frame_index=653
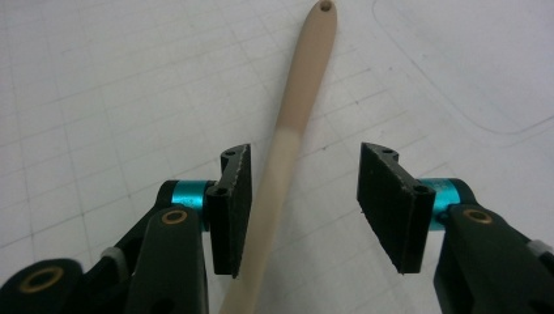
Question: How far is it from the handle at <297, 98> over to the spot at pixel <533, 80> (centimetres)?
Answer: 16.3

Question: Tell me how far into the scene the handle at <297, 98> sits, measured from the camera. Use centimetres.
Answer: 16.9

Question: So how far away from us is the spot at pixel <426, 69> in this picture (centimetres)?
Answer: 19.2

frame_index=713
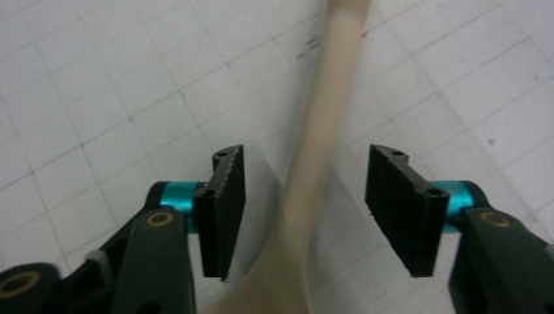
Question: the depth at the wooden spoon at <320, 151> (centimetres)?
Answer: 11.5

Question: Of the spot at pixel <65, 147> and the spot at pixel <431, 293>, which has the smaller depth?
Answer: spot at pixel <431, 293>

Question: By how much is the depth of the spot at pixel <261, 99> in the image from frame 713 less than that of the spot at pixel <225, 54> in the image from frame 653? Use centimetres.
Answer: 7.1

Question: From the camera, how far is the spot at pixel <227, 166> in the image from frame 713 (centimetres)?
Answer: 7.9

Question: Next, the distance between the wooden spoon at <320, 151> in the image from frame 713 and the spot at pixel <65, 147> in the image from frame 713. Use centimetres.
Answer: 11.0

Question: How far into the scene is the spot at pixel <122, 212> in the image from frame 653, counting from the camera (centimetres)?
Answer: 14.5

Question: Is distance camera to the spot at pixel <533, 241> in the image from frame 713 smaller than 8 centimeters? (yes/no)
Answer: yes

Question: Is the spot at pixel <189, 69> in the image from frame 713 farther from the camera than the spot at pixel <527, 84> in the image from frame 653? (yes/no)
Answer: no

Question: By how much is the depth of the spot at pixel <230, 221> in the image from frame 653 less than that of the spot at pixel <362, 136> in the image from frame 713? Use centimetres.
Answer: 4.4

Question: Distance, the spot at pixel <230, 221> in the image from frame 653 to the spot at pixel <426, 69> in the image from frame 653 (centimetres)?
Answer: 18.2

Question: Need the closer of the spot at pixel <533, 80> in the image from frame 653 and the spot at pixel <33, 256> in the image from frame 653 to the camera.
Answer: spot at pixel <33, 256> in the image from frame 653

